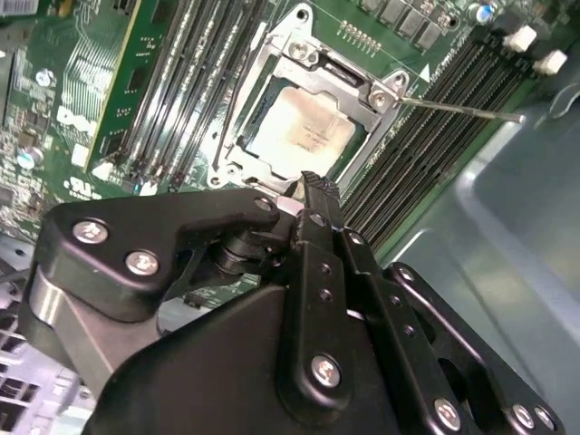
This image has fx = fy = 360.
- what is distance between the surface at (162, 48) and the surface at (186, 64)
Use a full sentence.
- The distance of the surface at (162, 48) from the surface at (186, 64) is about 12 mm.
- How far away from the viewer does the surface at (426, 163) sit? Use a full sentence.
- In camera coordinates, the surface at (426, 163) has a depth of 198 mm.
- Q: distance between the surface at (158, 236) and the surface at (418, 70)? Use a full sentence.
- In the real scene, the surface at (158, 236) and the surface at (418, 70) are separated by 151 mm, point to point.
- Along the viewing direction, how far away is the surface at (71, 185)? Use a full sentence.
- The distance from the camera to the surface at (71, 185) is 199 mm.
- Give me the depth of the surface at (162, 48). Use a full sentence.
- The surface at (162, 48) has a depth from the camera of 160 mm.
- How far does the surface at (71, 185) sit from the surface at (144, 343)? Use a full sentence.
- Taking depth into account, the surface at (144, 343) and the surface at (71, 185) are 169 mm apart.
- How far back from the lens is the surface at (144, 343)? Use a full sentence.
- From the lens, the surface at (144, 343) is about 66 mm away.
